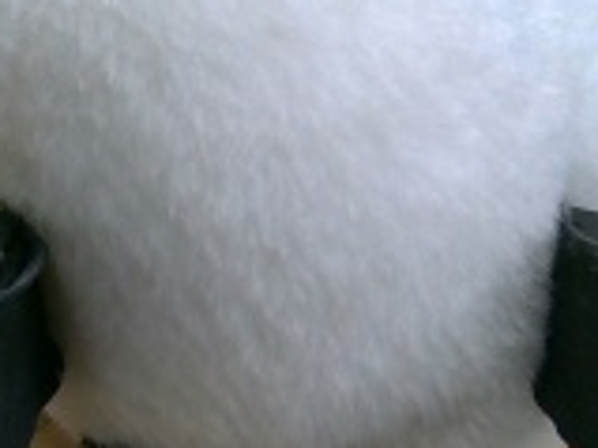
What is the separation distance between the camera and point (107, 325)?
0.287 ft

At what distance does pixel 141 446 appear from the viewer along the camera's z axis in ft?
0.307

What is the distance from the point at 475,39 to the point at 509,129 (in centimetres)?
1.0

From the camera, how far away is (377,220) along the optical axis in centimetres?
8.4

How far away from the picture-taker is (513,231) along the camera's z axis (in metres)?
0.090

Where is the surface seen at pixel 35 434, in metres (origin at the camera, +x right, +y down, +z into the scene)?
(-0.049, 0.039, 0.145)

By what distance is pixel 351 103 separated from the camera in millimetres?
83

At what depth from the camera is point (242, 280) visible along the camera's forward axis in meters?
0.082

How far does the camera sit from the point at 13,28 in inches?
3.30

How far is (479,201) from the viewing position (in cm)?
8.8

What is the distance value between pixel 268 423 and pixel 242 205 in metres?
0.024

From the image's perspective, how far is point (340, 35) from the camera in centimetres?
8.3

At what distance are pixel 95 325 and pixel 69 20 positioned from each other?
0.033m

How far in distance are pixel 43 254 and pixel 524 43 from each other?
0.056 m

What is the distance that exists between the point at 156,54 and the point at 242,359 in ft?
0.106

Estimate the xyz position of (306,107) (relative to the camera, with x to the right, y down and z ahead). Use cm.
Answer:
(0.0, -1.1, 8.2)

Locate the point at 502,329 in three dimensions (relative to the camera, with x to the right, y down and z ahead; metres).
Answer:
(0.022, 0.012, 0.092)

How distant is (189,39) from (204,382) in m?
0.036
